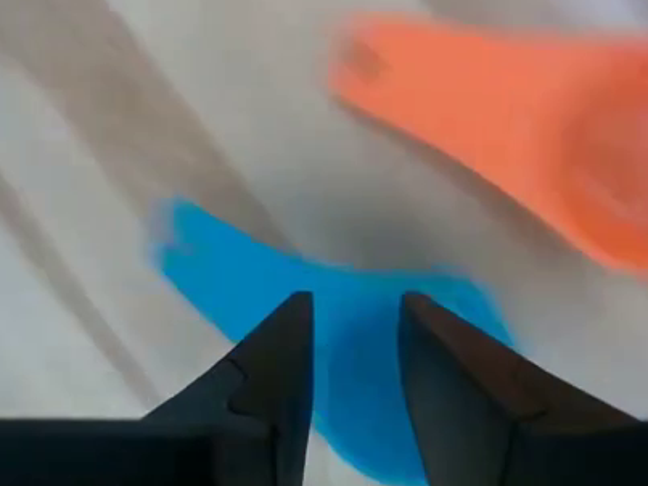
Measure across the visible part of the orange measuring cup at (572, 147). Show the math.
True size ≈ 5.9 cm
Opposite edges: (571, 243), (575, 37)
Apparent size = sqrt((575 - 571)^2 + (243 - 37)^2) = 206 px
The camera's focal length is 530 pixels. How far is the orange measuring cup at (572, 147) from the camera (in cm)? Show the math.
Distance from the camera = focal length * true size / apparent size = 530 * 5.9 / 206 = 15.2 cm
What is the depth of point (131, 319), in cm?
21.9
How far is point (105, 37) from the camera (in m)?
0.201
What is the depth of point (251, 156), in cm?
19.2
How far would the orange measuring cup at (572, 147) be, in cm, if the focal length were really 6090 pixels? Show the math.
Distance from the camera = focal length * true size / apparent size = 6090 * 5.9 / 206 = 174.4 cm
